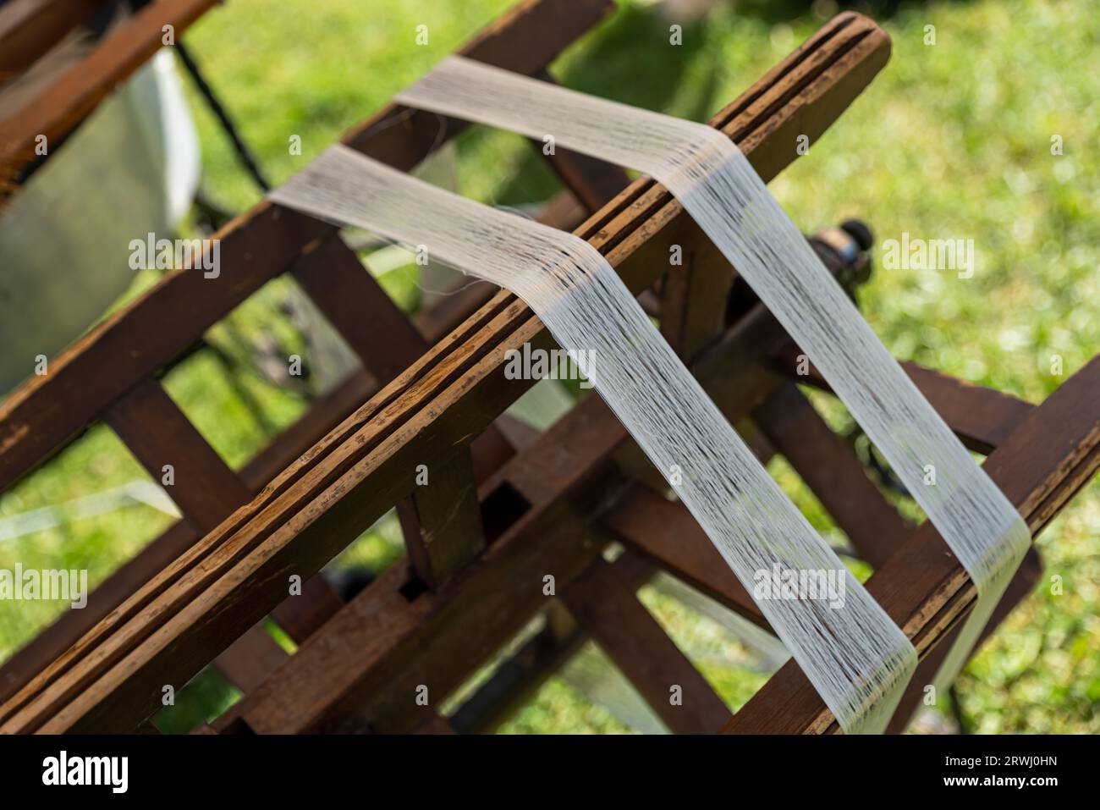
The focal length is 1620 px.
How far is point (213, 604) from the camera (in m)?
0.689
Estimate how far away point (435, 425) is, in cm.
71.4
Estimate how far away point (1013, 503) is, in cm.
79.8
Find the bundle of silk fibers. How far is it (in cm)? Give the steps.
Location: (780, 290)
Endpoints: (450, 57), (1026, 550)
Apparent size = sqrt((1026 - 450)**2 + (550 - 57)**2) = 758 px
Physical size ~ 37.0 cm
Depth = focal length * physical size / apparent size = 1620 * 37.0 / 758 = 79.1 cm
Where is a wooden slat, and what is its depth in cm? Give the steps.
Location: (493, 582)
Endpoints: (282, 732), (779, 327)
Apparent size = sqrt((779 - 282)**2 + (732 - 327)**2) = 641 px
Physical size ~ 34.0 cm
Depth = focal length * physical size / apparent size = 1620 * 34.0 / 641 = 85.9 cm
